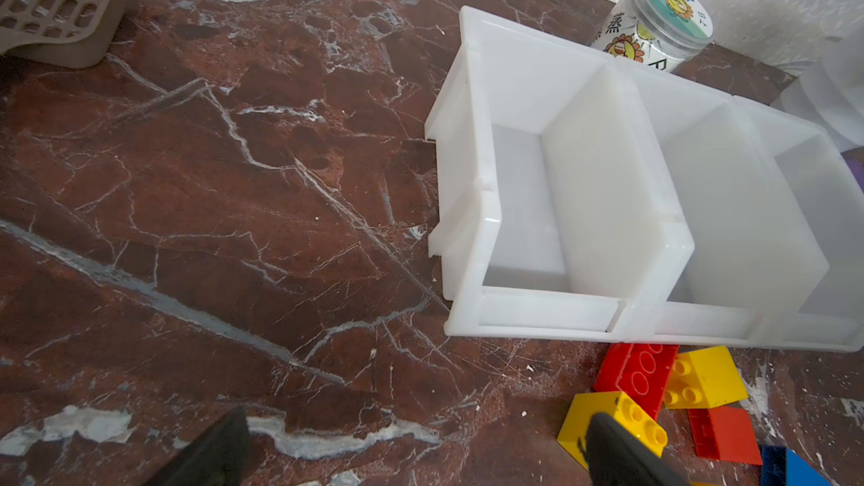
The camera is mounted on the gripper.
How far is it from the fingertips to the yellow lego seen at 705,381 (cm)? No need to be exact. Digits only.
23

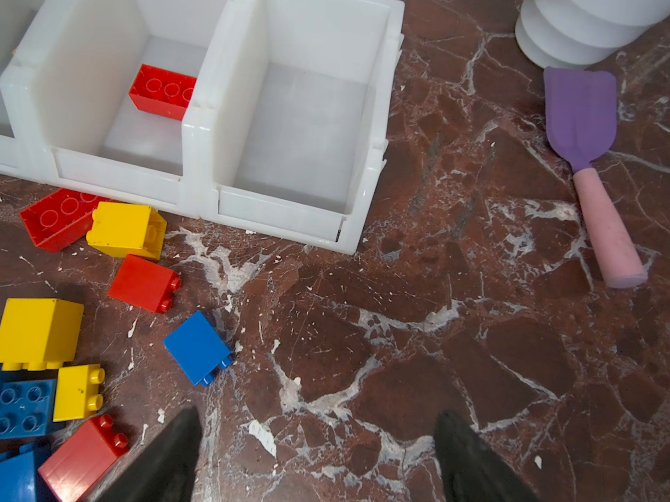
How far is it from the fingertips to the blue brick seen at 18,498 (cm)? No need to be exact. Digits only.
23

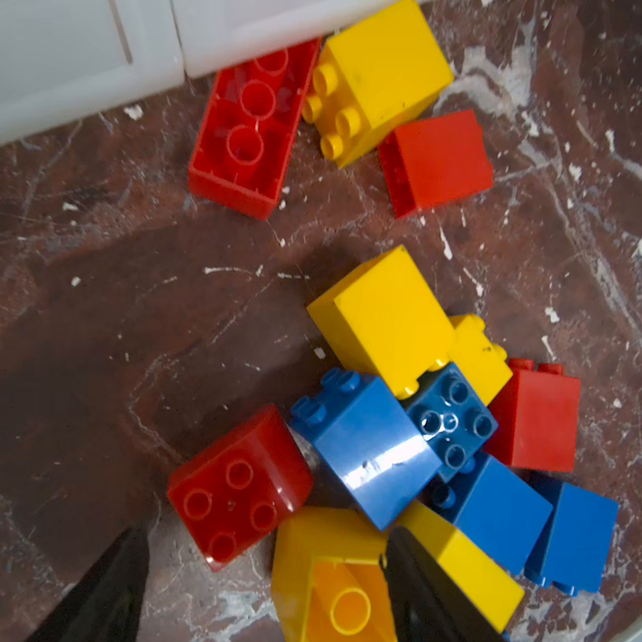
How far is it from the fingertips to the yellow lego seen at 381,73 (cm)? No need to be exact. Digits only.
15

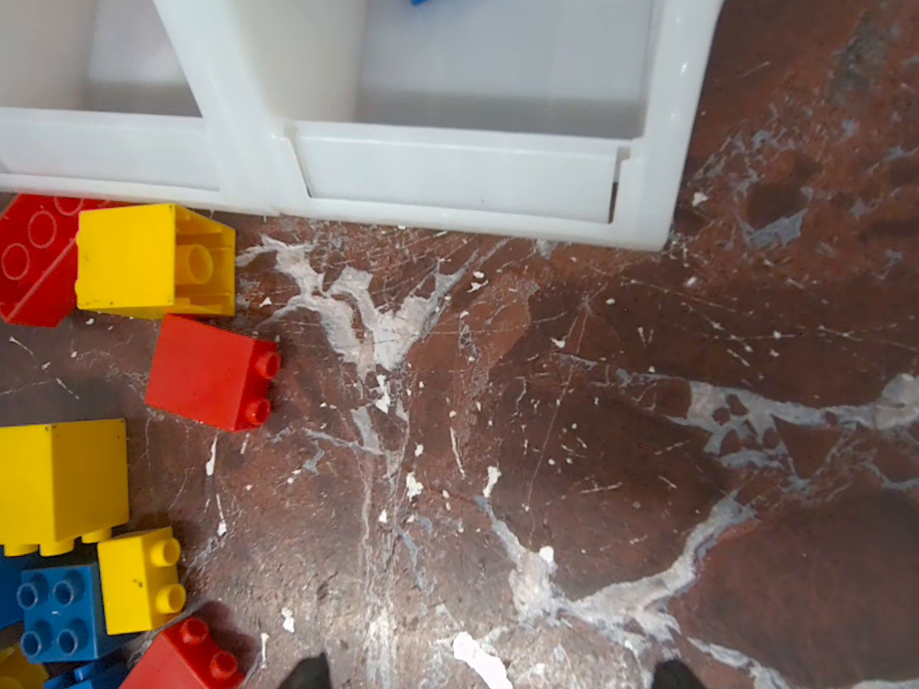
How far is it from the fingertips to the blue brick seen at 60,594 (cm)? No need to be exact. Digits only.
19

